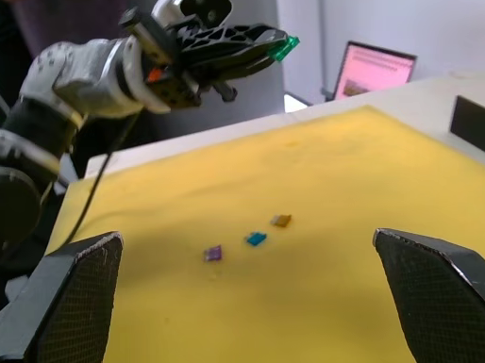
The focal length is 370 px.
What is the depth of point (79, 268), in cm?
7.4
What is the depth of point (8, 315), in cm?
6.2
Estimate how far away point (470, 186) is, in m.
0.426
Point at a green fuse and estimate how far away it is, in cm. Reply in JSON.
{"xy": [279, 52], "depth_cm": 26.1}
